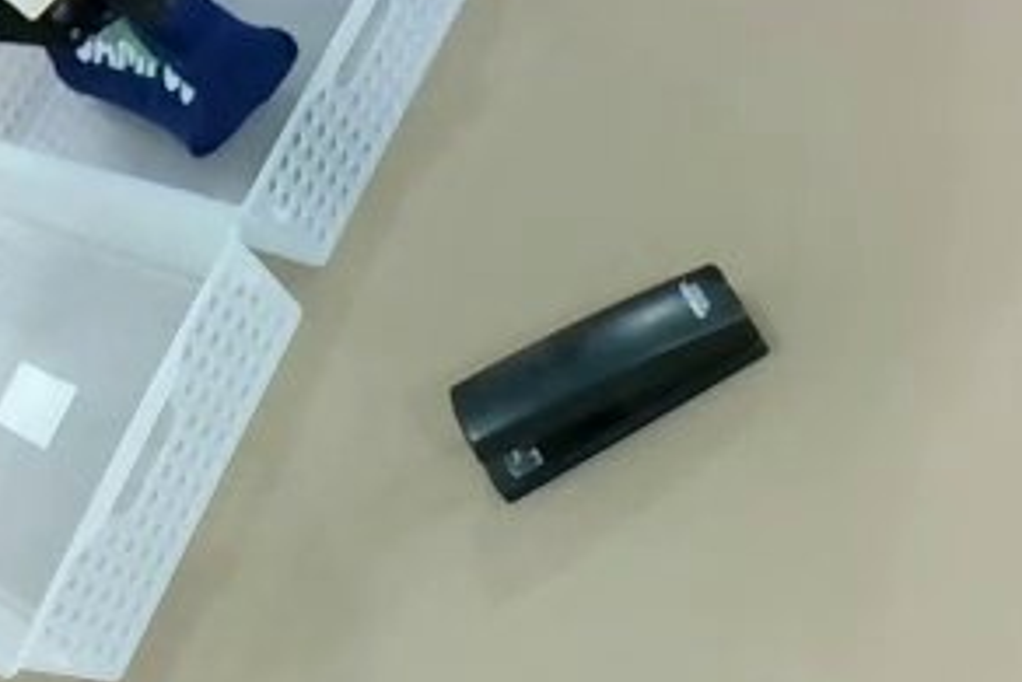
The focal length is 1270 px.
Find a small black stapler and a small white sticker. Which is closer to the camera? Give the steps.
Small black stapler: at (561, 400), depth ≈ 45.8 cm
Small white sticker: at (40, 400), depth ≈ 64.5 cm
Comparison: 45.8 < 64.5
Closer to the camera: small black stapler
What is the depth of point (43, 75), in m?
0.739
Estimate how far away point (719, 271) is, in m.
0.495
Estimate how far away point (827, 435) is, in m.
0.449
